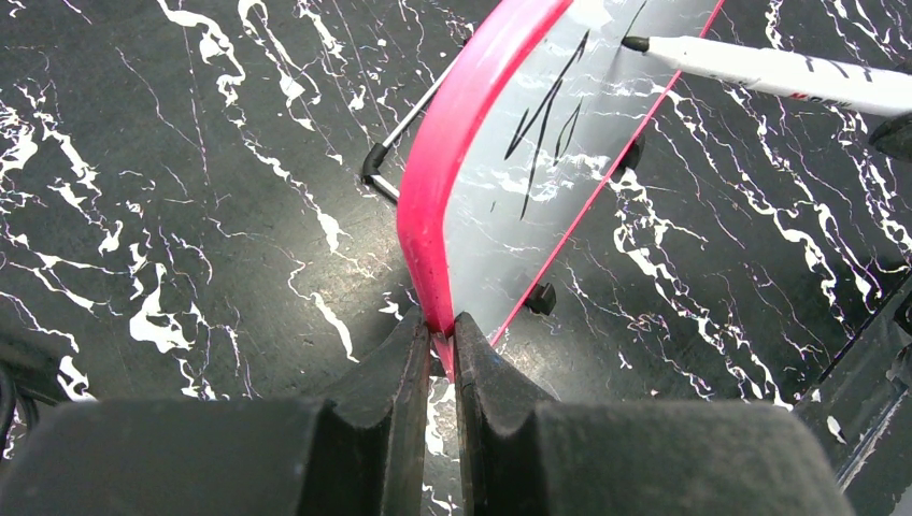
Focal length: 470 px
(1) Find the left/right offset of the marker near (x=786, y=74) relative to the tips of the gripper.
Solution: About 8.7 centimetres right.
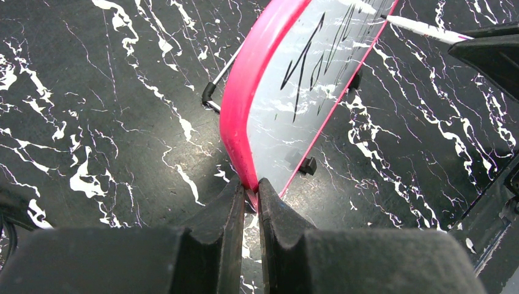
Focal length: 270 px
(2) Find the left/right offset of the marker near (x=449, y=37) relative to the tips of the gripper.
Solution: About 18.8 centimetres right.
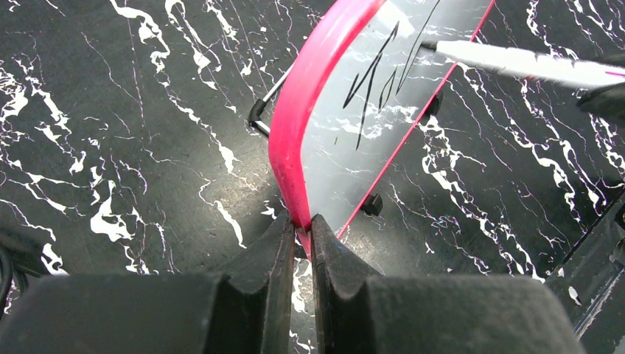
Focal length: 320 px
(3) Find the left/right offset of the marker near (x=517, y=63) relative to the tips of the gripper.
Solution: About 8.8 centimetres right.
